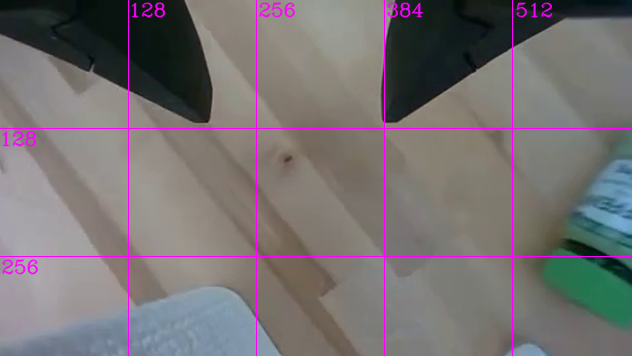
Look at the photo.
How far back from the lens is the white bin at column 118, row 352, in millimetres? 111
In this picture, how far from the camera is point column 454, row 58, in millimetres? 68
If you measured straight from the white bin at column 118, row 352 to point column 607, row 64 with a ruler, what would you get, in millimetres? 265
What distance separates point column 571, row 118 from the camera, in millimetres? 225
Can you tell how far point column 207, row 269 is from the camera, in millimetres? 239
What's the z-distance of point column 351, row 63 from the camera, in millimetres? 239
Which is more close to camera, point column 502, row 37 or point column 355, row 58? point column 502, row 37
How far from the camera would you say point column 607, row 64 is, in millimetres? 224
